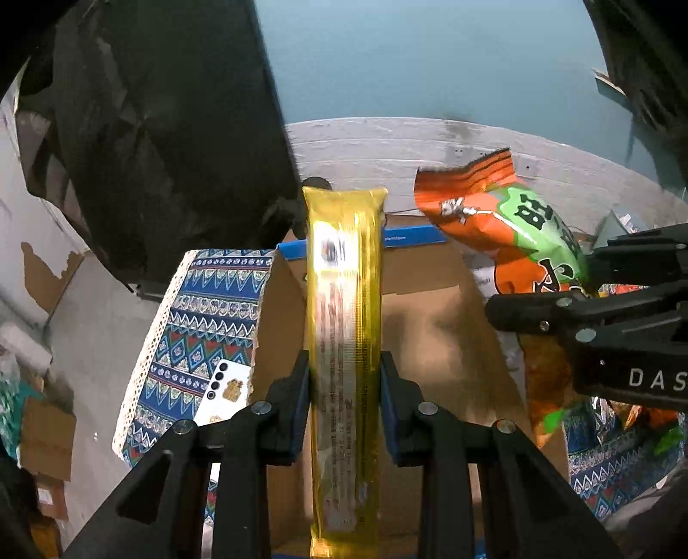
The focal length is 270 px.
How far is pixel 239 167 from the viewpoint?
54.3cm

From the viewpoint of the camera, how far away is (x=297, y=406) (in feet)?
0.267

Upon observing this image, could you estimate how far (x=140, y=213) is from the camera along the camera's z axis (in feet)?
1.308

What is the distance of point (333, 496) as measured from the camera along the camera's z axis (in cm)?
9.2

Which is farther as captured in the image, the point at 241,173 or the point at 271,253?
the point at 241,173

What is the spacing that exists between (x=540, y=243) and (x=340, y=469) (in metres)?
0.127

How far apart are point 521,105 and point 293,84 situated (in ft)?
2.236

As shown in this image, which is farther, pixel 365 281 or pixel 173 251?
pixel 173 251

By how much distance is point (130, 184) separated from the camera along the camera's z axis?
33.8 centimetres

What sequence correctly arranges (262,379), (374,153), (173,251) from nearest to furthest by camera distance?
1. (262,379)
2. (173,251)
3. (374,153)

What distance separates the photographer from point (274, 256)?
27.8 cm

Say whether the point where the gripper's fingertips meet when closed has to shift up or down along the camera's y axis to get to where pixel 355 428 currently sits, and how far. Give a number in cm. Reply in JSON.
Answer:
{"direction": "down", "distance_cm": 2.2}

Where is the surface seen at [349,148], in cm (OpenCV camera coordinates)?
(2.1, -45.2, 75.7)

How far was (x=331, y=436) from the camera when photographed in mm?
98

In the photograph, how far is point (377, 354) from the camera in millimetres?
105

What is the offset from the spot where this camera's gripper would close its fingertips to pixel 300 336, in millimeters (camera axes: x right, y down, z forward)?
(-52, 23, 192)

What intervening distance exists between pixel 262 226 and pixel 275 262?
1.570 feet

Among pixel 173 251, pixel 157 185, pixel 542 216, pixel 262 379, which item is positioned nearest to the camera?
pixel 542 216

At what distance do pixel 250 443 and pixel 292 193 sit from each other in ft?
2.771

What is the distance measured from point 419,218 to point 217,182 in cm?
71.4

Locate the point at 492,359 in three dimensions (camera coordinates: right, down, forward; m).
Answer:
(0.161, 0.074, 0.243)

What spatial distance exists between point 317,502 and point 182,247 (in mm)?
547

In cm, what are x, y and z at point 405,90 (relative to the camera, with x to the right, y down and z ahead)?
(17.7, -55.9, 57.1)

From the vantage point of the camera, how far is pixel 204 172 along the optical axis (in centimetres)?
43.5

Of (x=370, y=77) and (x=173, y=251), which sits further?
(x=370, y=77)

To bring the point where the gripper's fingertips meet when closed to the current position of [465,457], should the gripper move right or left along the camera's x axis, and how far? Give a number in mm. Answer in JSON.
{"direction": "right", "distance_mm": 33}

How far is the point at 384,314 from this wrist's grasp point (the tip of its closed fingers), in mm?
211
